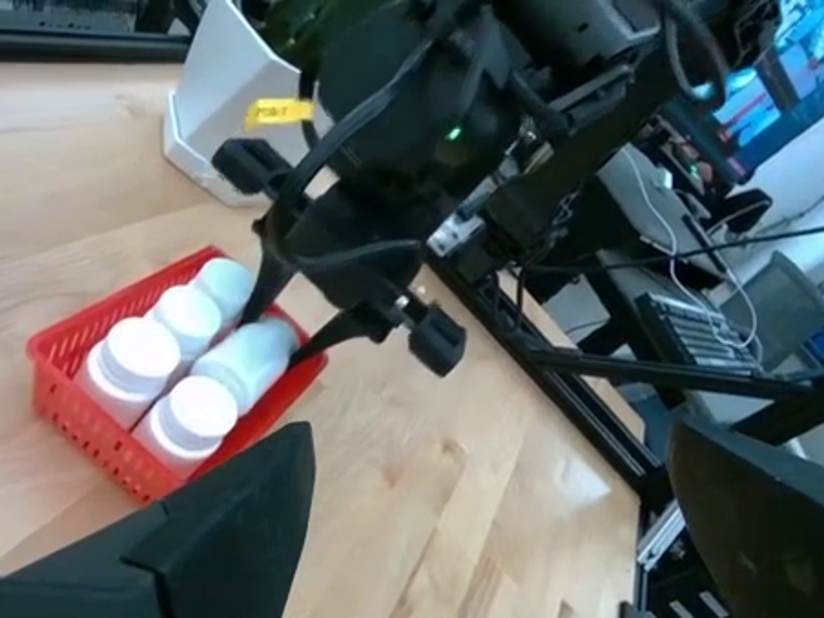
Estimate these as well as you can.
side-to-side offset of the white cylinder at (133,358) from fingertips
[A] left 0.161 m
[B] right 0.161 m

[A]

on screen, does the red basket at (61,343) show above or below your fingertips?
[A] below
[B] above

[B]

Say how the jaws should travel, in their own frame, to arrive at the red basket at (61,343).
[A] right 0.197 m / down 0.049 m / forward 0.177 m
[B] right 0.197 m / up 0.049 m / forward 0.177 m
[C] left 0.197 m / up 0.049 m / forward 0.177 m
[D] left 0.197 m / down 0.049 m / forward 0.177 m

[D]

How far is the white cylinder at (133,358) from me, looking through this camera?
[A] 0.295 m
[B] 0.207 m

[A]

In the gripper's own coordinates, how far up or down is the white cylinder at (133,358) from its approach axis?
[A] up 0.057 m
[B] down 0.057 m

[B]

